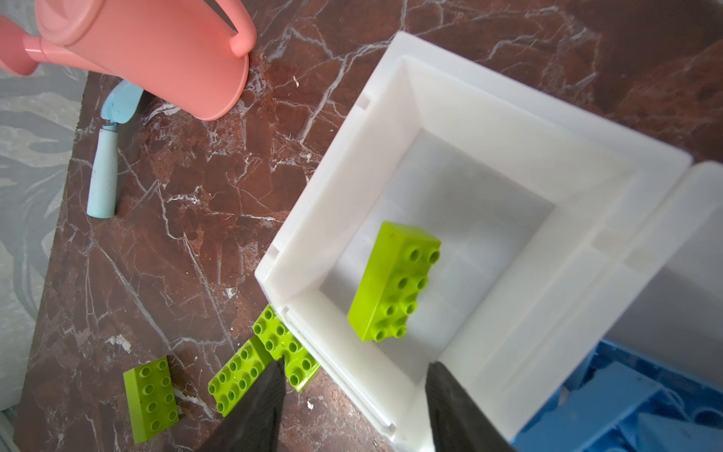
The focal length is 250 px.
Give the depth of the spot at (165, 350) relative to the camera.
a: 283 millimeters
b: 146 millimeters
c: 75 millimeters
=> a
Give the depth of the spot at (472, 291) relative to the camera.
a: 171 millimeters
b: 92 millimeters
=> a
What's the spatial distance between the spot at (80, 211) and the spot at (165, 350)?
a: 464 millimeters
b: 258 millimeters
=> b
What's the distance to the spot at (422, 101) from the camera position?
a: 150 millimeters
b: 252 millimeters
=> a
